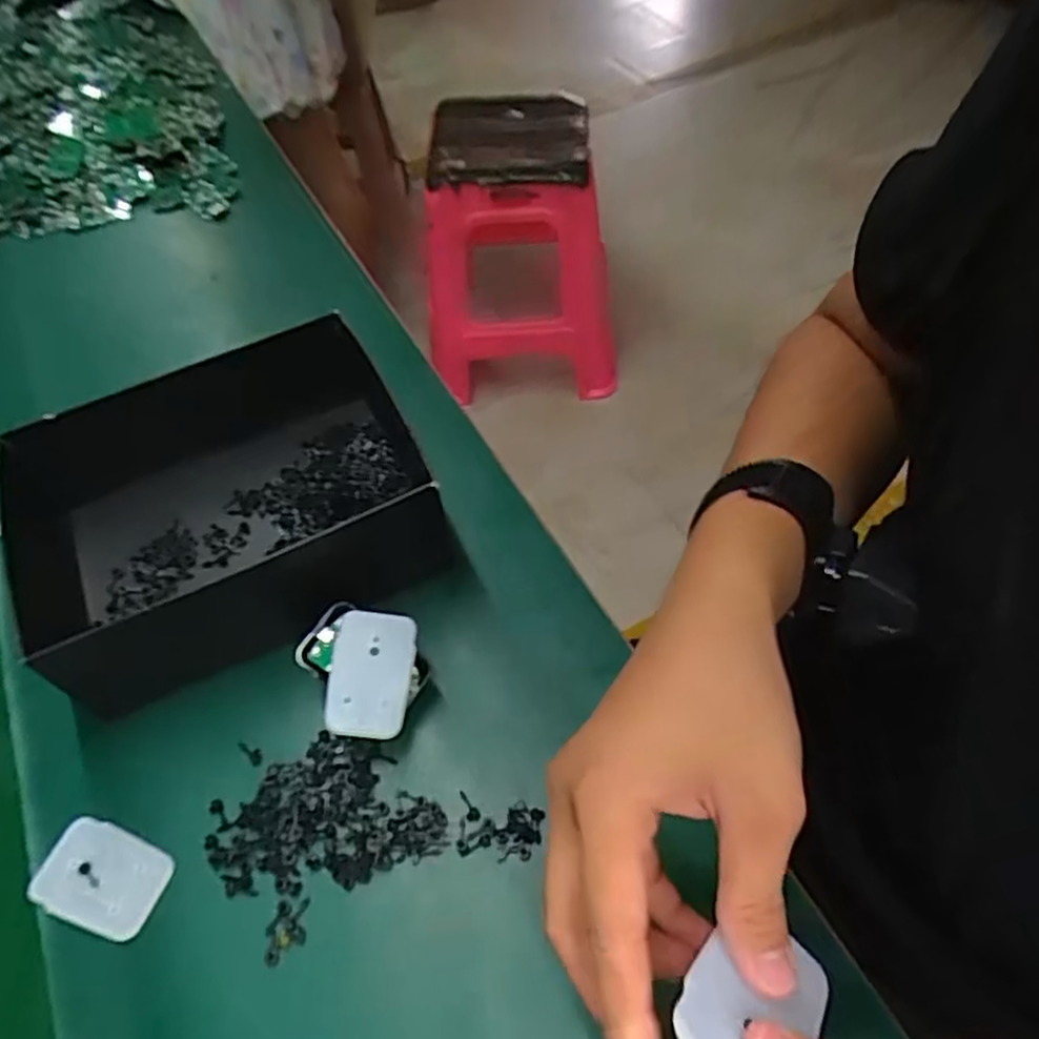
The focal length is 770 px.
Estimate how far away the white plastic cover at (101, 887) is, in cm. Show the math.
Edge pixels: (50, 851), (153, 911)
Real size ≈ 6.2 cm
Size in the image = √((153 - 50)² + (911 - 851)²) = 119 px
Depth = focal length × real size / size in the image = 770 × 6.2 / 119 = 40.1 cm
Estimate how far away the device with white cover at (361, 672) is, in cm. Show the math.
Edge pixels: (347, 603), (348, 738)
Real size ≈ 7.7 cm
Size in the image = √((348 - 347)² + (738 - 603)²) = 135 px
Depth = focal length × real size / size in the image = 770 × 7.7 / 135 = 43.9 cm
